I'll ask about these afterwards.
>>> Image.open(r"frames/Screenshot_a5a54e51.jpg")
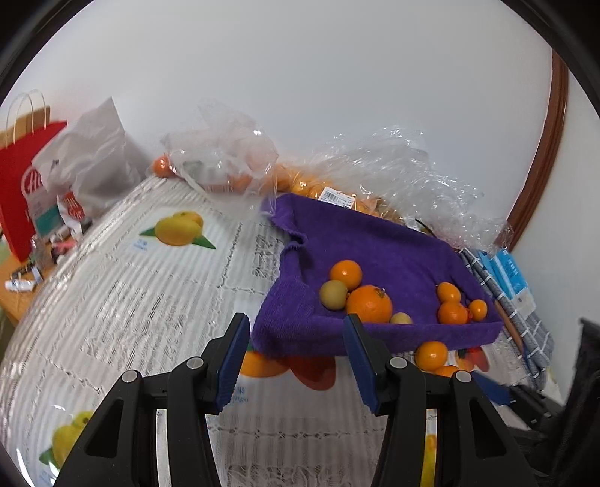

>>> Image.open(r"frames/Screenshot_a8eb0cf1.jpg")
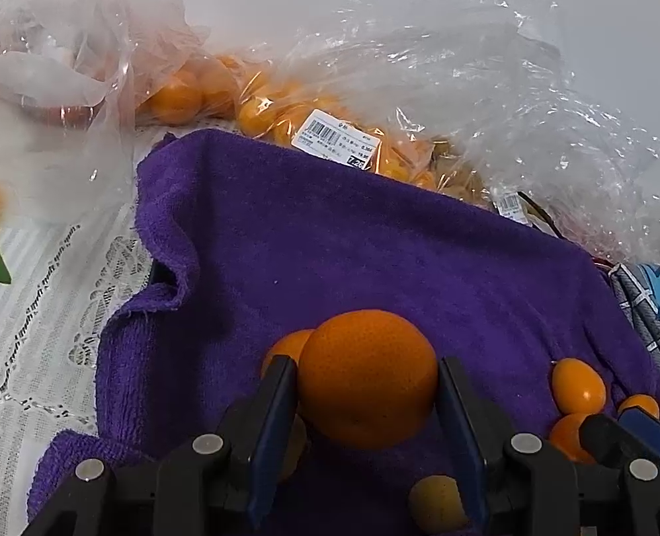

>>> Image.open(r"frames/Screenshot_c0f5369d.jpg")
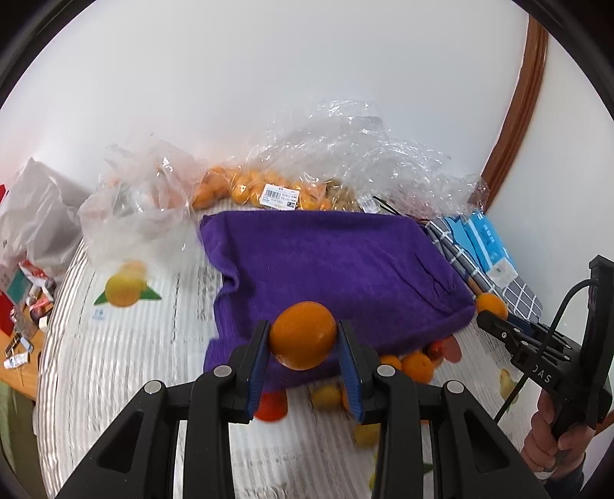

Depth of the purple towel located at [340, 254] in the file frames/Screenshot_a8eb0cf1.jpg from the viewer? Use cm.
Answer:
23.3
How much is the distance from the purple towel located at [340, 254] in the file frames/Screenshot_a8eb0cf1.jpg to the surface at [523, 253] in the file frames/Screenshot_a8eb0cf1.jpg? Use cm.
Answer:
16.0
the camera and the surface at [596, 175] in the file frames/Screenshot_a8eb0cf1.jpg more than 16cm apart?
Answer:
Yes
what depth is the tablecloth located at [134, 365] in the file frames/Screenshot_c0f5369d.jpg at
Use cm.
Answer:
16.6
